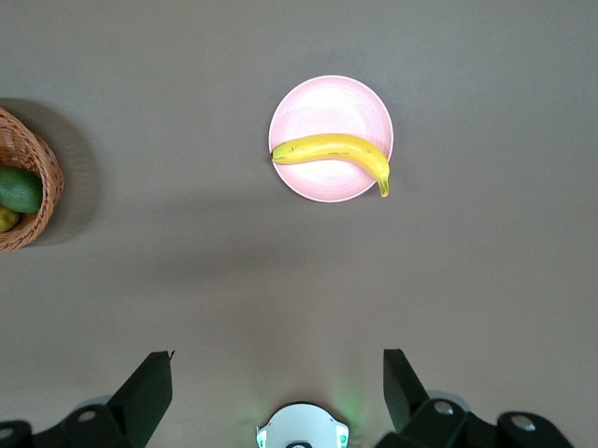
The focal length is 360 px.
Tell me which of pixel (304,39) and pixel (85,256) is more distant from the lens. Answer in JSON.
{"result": "pixel (85,256)"}
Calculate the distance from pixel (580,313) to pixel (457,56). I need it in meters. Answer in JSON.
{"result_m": 0.521}
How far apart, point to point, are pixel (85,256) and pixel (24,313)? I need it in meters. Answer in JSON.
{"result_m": 0.180}
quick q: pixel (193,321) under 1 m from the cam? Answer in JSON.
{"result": true}
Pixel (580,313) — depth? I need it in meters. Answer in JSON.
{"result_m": 0.668}
